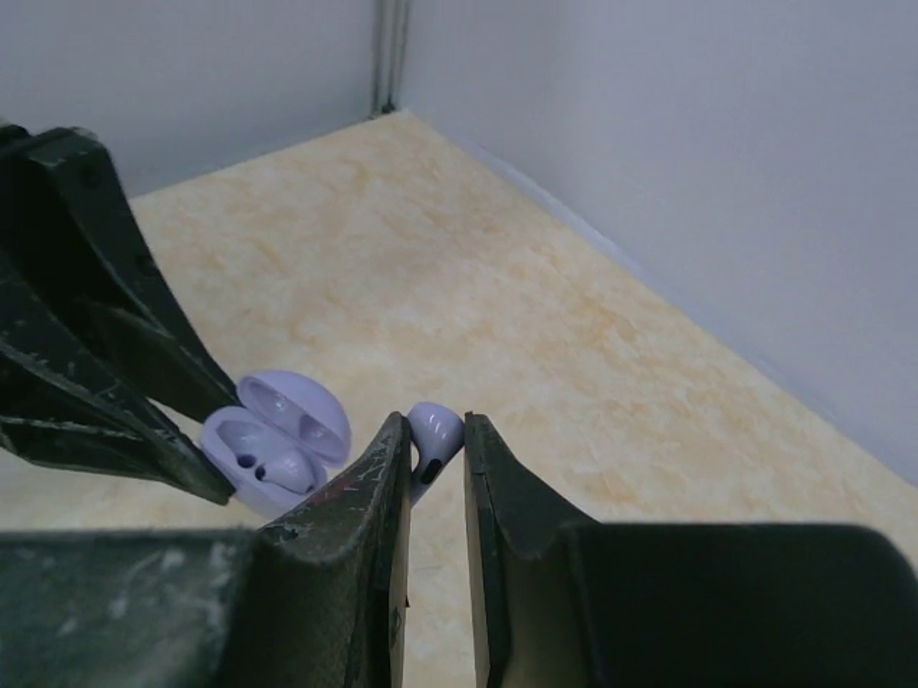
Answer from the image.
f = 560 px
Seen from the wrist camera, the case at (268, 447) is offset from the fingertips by 6.1 cm left.
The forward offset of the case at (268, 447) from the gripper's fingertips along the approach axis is 1.7 cm.
